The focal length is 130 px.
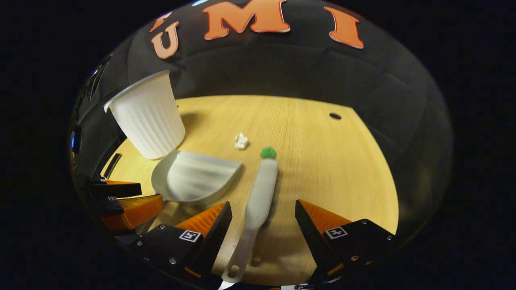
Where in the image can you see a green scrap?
[268,152]

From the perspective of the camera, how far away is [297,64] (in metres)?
0.39

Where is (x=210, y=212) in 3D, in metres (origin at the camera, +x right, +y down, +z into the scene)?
(-0.045, 0.063, 0.118)

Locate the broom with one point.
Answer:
[262,189]

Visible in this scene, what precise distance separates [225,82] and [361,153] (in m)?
0.63

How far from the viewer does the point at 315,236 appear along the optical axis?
0.07 metres

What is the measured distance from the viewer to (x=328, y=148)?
0.964 feet

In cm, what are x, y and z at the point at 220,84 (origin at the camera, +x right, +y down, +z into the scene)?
(-17.0, -40.3, 53.8)

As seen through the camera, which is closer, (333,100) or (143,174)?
(143,174)

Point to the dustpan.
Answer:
(193, 177)

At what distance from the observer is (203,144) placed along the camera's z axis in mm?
328

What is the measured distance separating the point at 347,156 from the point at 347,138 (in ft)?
0.30

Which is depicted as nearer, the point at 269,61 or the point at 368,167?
the point at 368,167

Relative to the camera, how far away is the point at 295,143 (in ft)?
1.03

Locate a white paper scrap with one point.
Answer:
(241, 140)

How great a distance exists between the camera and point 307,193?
0.715 feet

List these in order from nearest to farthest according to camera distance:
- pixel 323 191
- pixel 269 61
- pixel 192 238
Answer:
pixel 192 238 → pixel 323 191 → pixel 269 61

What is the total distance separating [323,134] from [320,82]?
12.10 inches

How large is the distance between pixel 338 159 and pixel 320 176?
0.255ft

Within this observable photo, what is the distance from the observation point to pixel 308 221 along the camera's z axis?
0.306ft

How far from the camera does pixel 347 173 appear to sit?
0.777ft
